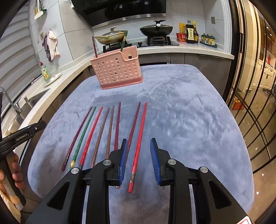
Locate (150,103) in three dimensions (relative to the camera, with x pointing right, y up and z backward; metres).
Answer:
(0.034, 0.036, -0.312)

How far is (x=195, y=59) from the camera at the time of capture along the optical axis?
68.8cm

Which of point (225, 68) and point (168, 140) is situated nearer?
point (168, 140)

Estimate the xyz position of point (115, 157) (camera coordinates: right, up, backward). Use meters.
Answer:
(-0.021, -0.036, -0.088)

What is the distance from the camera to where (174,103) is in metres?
0.294

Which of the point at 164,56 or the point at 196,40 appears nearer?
the point at 164,56

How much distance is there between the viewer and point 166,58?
0.718 meters

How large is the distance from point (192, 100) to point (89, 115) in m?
0.330

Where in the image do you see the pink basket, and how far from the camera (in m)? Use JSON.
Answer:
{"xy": [117, 68], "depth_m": 0.367}

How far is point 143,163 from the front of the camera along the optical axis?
0.192 meters

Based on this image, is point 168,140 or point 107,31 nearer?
point 168,140

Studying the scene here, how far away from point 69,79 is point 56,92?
148 mm

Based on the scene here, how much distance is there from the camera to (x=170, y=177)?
0.066 metres

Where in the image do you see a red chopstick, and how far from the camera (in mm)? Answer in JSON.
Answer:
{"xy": [139, 146], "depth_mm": 218}

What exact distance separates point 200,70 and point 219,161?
85.4cm

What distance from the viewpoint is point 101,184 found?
5.5cm

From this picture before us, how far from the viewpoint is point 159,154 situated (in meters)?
0.090

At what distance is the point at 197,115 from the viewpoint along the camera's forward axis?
248 millimetres

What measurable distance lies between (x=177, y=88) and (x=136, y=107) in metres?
0.161
